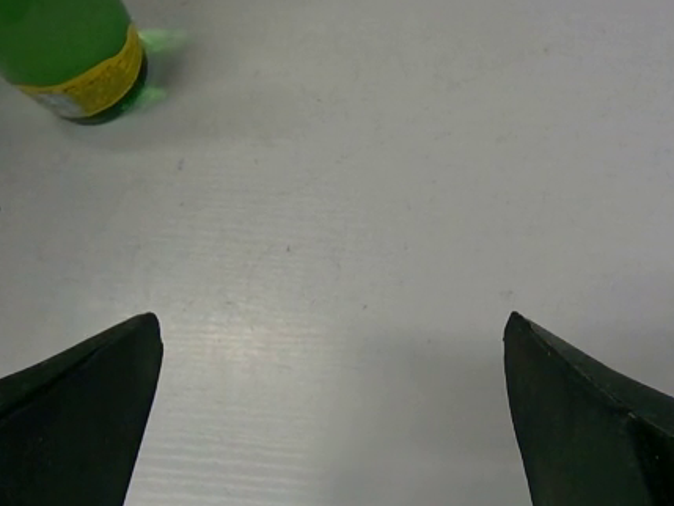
Q: Which one is more in the foreground, the spot at column 516, row 502 or the spot at column 351, row 230?
A: Pretty sure it's the spot at column 516, row 502.
Q: Is the spot at column 668, row 311 in front of the spot at column 54, row 368, as seen from the camera? Return a boolean.
A: False
Q: Estimate how far from the lens the spot at column 462, row 404 is.
A: Looks like 0.251 m.
Q: How much distance separates the camera from the spot at column 173, row 376?
A: It's about 0.273 m away.
